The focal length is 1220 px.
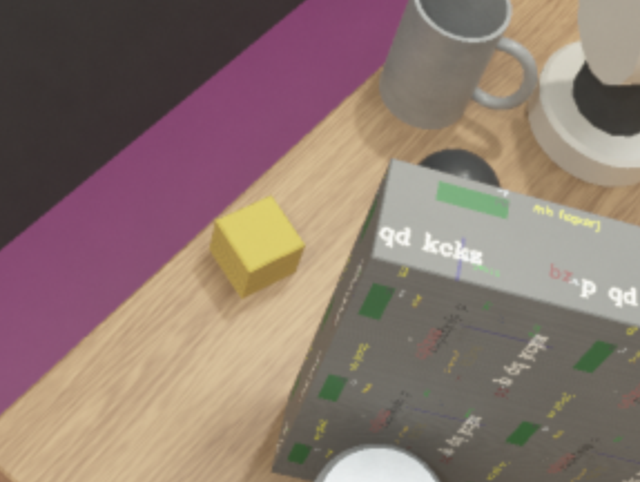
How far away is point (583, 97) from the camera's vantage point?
0.862 meters

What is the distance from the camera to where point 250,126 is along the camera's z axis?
1.673m

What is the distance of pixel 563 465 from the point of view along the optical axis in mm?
649

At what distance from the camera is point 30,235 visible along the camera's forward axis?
154.0cm
